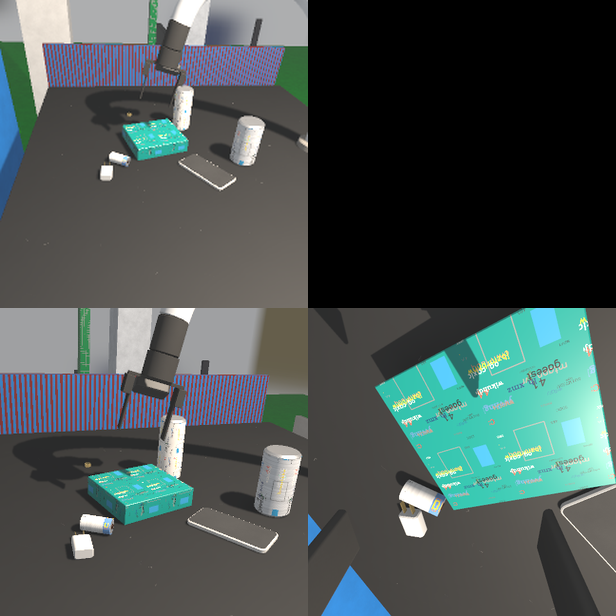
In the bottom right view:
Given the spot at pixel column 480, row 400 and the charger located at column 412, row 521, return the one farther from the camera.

The farther one is the charger located at column 412, row 521.

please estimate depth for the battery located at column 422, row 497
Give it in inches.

10.2 inches from the camera.

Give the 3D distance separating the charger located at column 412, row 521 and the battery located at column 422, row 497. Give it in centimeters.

That's roughly 5.6 centimeters.

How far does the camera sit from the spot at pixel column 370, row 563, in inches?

17.5 inches or so.

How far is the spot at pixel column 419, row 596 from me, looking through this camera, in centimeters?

The spot at pixel column 419, row 596 sits about 47.2 centimeters away.

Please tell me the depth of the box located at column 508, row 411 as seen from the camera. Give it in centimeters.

It's about 15.5 centimeters away.

